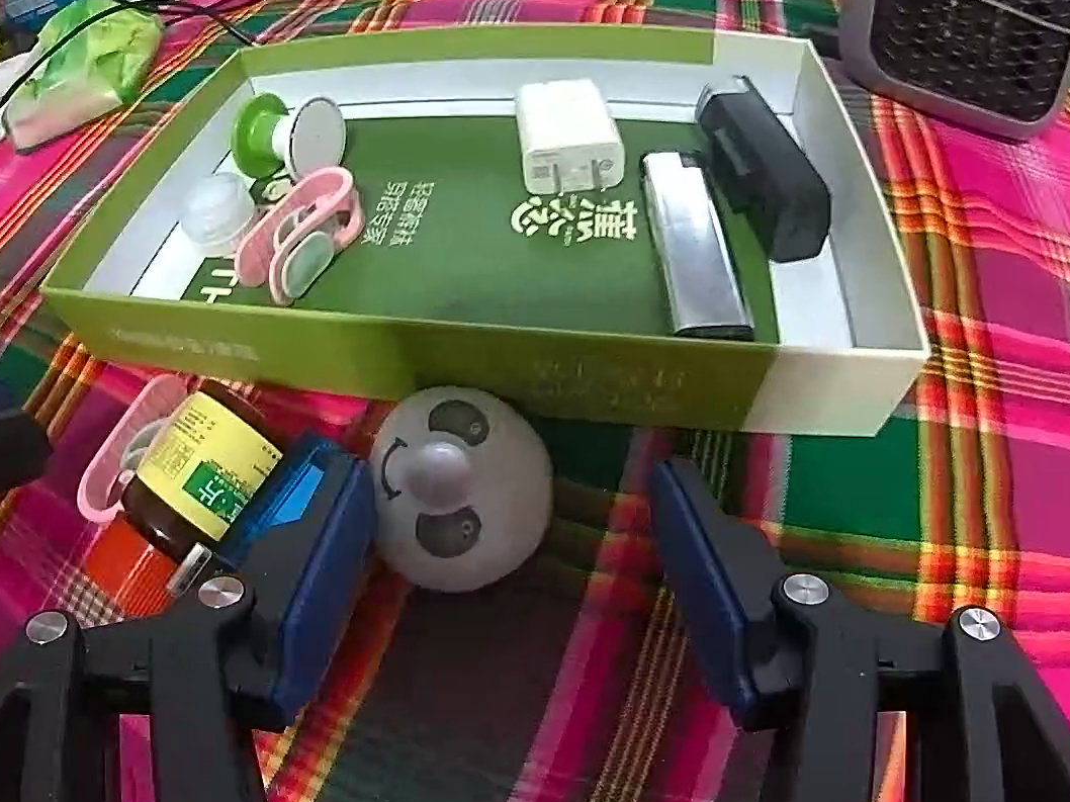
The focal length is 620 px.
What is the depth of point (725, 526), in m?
0.090
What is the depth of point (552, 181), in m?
0.198
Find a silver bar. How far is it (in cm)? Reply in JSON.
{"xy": [694, 262], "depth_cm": 16.4}
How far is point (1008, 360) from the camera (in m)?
0.141
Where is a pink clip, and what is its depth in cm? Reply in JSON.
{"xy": [298, 227], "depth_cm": 17.8}
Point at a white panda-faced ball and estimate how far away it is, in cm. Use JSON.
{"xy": [461, 498], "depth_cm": 11.9}
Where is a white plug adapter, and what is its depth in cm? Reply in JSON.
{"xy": [570, 136], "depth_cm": 19.0}
